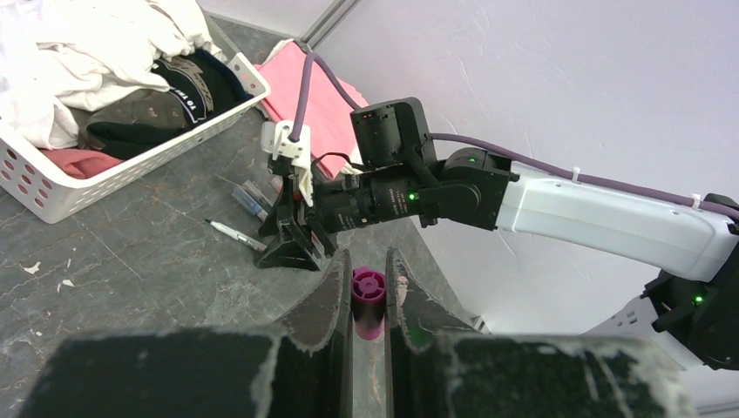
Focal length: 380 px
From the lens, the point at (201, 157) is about 46.5 cm away.
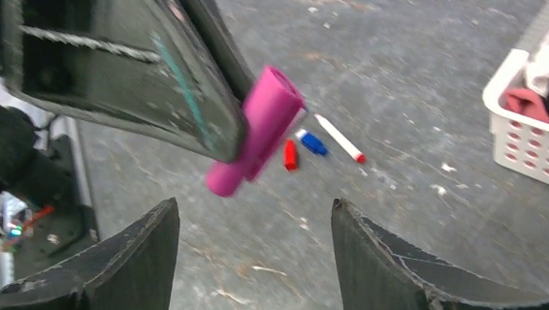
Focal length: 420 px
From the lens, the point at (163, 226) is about 12.1 cm away.
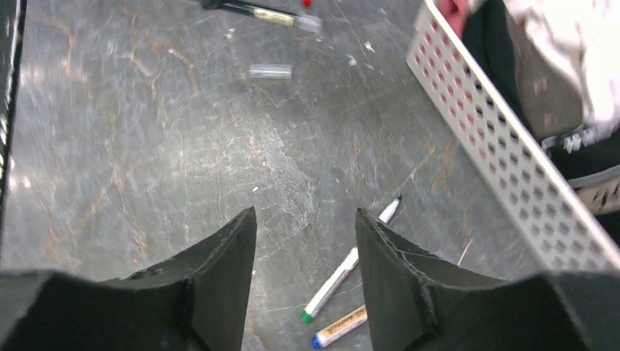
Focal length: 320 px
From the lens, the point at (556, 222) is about 22.8 cm away.
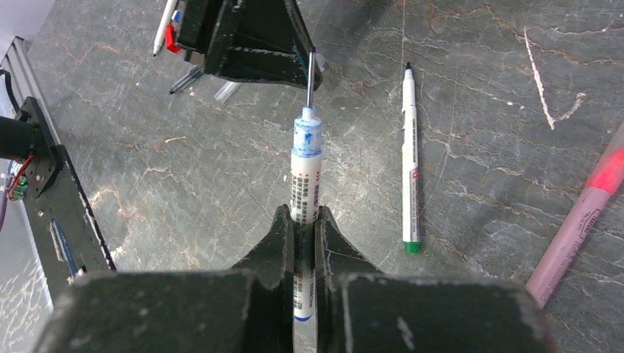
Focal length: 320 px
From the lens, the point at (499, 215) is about 19.1 cm away.
